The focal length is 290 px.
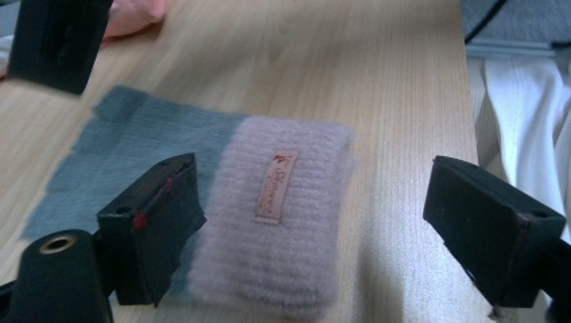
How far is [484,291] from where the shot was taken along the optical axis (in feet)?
0.237

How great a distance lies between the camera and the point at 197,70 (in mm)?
211

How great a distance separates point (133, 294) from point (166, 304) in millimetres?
67

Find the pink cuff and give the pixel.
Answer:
[274, 222]

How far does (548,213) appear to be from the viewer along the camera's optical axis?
0.062 metres

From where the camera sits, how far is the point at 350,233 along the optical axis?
0.136 m

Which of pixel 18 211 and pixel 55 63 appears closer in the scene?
pixel 55 63

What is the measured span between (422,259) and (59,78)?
0.543 feet

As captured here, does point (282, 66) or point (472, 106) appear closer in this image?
point (472, 106)

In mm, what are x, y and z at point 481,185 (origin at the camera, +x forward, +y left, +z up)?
(74, -50, -6)

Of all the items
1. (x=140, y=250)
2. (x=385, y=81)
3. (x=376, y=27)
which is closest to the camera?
(x=140, y=250)

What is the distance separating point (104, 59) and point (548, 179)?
29.7cm

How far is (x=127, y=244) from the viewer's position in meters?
0.066

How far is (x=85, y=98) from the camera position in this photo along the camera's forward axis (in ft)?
0.689

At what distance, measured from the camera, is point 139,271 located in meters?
0.068

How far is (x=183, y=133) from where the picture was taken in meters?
0.175

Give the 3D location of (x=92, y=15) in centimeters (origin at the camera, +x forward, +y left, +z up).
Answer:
(10.6, 7.1, 5.4)

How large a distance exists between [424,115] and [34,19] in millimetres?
179
